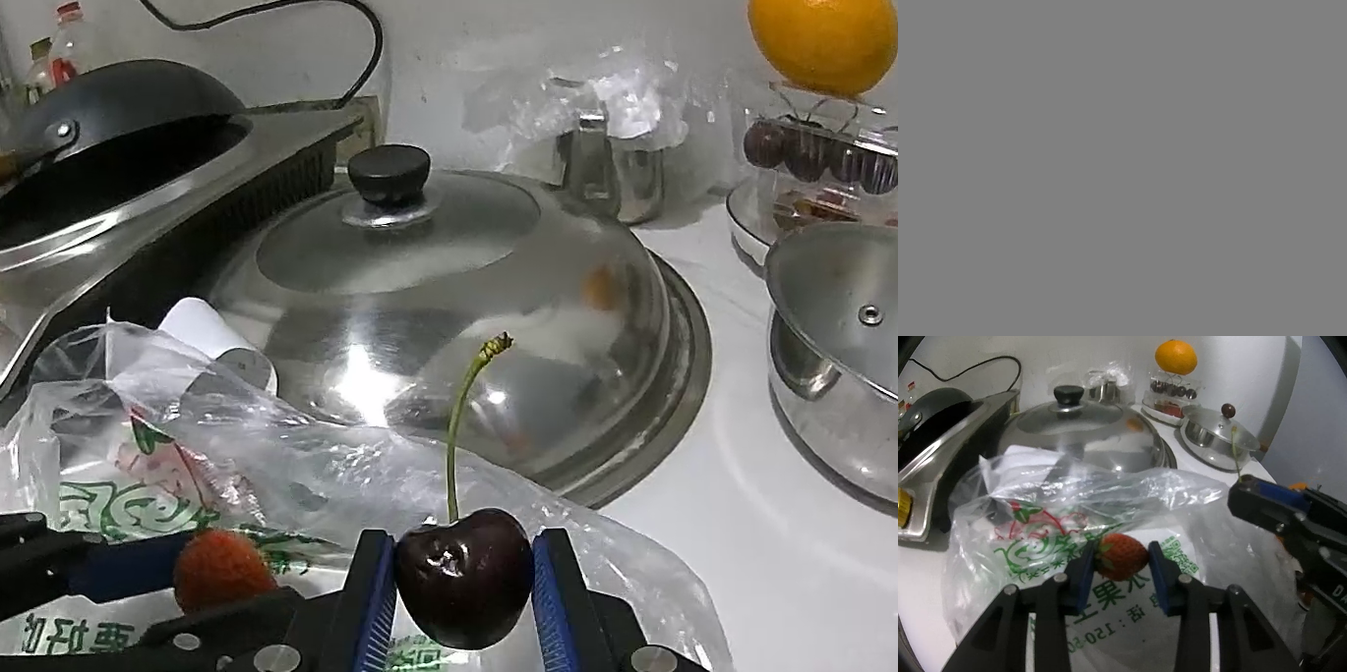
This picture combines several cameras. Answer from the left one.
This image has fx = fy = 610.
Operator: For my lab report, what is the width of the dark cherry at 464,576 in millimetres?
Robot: 28
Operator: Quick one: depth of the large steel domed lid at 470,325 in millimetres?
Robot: 250
